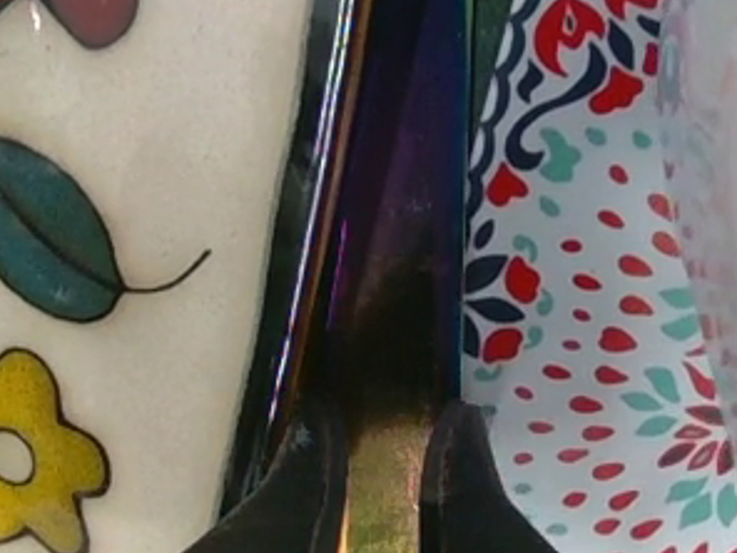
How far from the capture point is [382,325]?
14.0 centimetres

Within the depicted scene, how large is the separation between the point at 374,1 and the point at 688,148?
0.041 metres

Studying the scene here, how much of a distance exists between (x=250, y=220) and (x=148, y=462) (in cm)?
3.6

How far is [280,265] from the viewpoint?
0.443ft

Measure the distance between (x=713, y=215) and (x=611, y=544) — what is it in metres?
0.057

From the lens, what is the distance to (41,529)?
157 mm

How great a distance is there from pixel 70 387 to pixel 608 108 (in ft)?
0.258

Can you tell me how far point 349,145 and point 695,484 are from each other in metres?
0.068

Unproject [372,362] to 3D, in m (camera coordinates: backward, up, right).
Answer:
(-0.142, -0.011, 0.001)

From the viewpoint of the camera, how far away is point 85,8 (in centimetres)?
12.5

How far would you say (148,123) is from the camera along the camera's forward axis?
0.421ft

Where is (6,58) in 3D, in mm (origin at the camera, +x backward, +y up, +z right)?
(-130, 26, -42)

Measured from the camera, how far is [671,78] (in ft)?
0.410

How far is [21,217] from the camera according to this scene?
0.452 ft

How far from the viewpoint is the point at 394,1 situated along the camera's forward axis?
125mm

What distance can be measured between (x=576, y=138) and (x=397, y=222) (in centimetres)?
2.5

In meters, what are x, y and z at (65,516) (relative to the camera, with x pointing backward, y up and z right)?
(-0.154, -0.034, -0.042)

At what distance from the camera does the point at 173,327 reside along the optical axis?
0.136m
